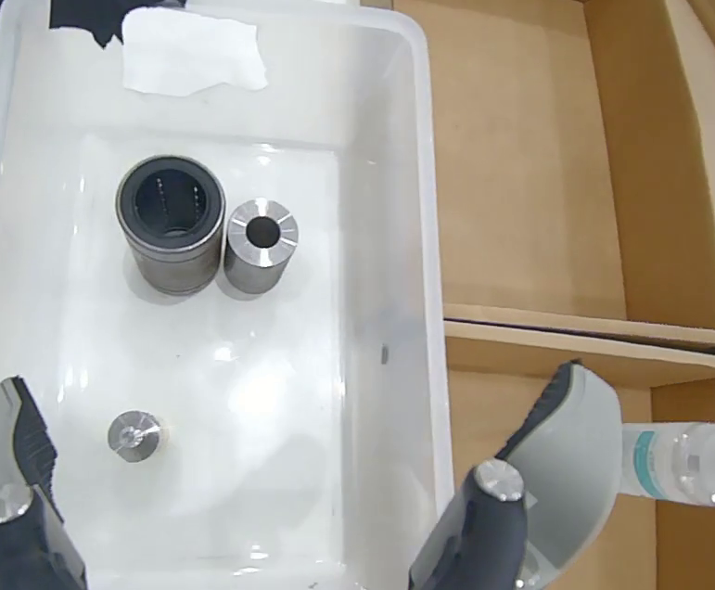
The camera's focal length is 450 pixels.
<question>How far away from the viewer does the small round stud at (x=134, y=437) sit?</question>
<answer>~0.188 m</answer>
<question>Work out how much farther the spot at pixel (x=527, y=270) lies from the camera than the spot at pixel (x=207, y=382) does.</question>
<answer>~0.086 m</answer>
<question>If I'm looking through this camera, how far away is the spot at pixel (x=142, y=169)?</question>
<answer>~0.207 m</answer>
